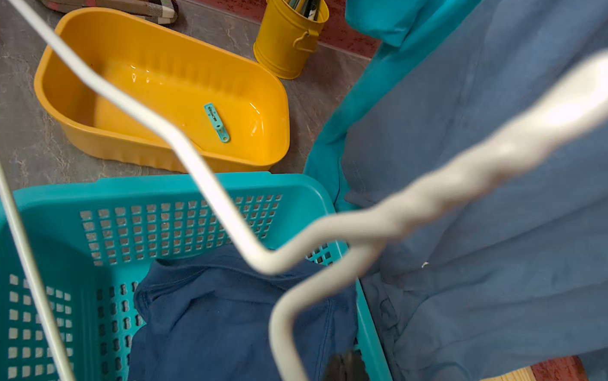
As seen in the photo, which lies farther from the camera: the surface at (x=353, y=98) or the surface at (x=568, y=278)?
the surface at (x=353, y=98)
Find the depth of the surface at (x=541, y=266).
27.6 cm
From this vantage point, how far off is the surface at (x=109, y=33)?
38.3 cm
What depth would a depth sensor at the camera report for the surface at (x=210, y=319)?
25.1 cm
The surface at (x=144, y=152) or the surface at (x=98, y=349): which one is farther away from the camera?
the surface at (x=144, y=152)
